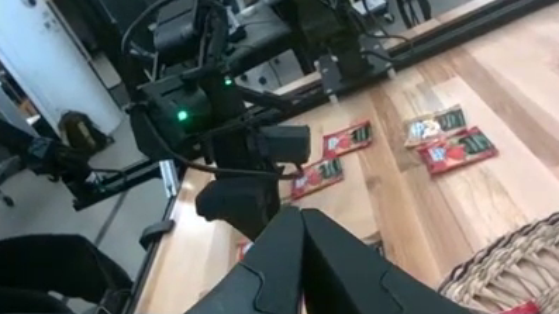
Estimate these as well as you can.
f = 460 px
Of the point at (62, 169) and the point at (558, 76), the one in front from the camera's view is the point at (558, 76).
The camera sees the point at (38, 23) at a depth of 160.7in.
The point at (89, 138) lies at roughly 172.7in from the camera.
The distance separating the point at (558, 76) and the point at (104, 176) is roughly 33.1in.
Along the camera's viewing axis, the point at (492, 27) is 29.9in out.
The 3D distance between the point at (492, 27) and the point at (38, 23) comes to 170.5in.
The depth of the point at (189, 38) is 17.8in.
In camera coordinates, the point at (104, 176) has a depth of 38.6in.
